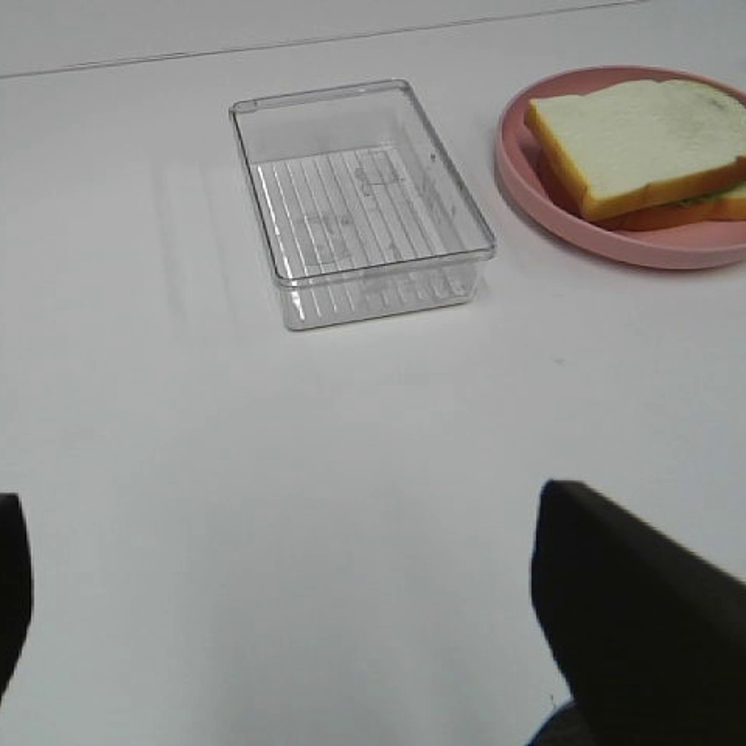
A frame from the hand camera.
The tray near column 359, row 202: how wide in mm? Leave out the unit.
140

